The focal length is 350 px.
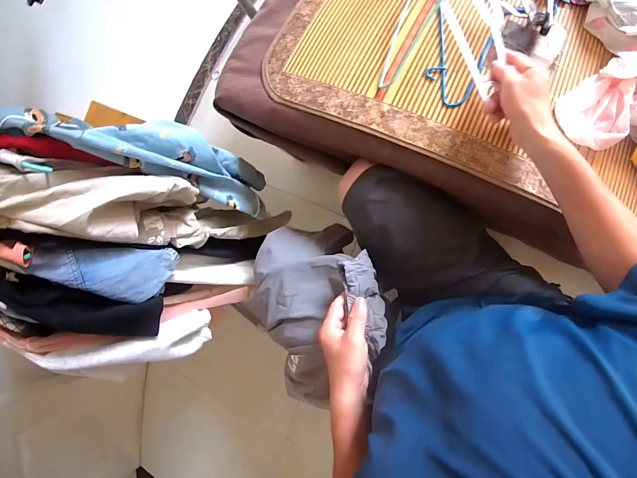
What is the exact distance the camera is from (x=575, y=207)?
31.6 centimetres

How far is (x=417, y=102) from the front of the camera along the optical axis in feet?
1.52

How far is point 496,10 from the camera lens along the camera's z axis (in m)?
0.38

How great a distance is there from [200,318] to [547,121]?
0.62 meters

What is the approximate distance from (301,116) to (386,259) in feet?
0.86

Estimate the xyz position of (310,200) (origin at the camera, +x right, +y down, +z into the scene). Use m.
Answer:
(-0.025, -0.114, 1.030)

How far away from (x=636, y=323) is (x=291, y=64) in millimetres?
582

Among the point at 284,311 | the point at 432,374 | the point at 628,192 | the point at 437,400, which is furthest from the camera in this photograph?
the point at 284,311

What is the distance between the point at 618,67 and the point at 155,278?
0.73m

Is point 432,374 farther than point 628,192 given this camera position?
No

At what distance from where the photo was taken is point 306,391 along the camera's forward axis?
1.775 ft

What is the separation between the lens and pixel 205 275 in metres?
0.65

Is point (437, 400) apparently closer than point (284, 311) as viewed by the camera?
Yes

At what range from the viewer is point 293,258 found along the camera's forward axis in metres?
0.59

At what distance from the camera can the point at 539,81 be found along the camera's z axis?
1.052 feet

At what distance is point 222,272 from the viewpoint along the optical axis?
0.69 metres

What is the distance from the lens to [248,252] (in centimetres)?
77.8

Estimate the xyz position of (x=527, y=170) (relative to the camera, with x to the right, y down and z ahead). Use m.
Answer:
(0.282, -0.096, 0.406)

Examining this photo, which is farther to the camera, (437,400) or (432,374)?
(432,374)

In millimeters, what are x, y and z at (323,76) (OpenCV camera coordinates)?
(-3, -254, 509)

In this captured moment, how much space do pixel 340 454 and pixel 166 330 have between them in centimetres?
32.3

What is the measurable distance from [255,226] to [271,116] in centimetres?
28.0

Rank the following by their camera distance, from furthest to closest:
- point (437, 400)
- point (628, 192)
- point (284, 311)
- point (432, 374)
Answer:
point (284, 311) > point (628, 192) > point (432, 374) > point (437, 400)
